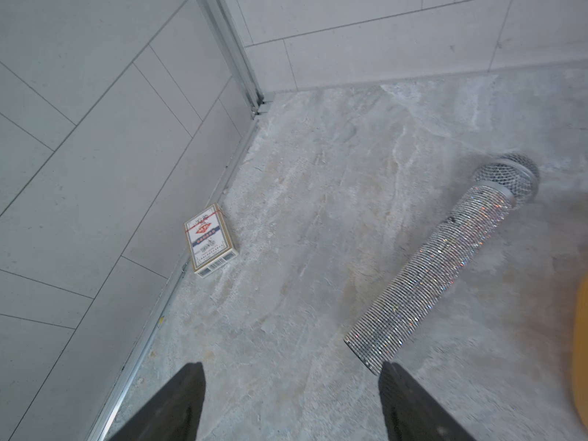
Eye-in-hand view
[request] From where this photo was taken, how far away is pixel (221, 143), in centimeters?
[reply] It's 45.7 centimeters away.
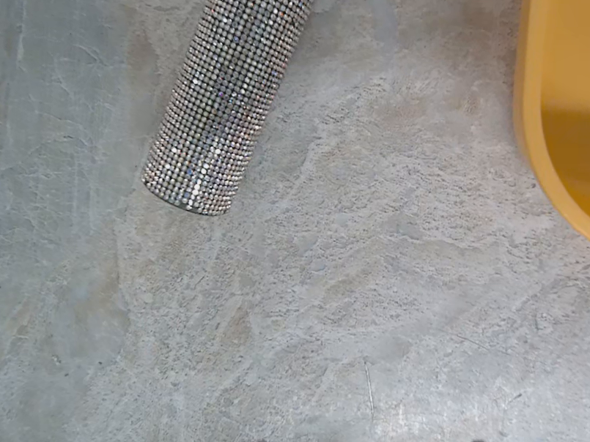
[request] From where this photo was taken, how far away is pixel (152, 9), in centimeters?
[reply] It's 22.7 centimeters away.
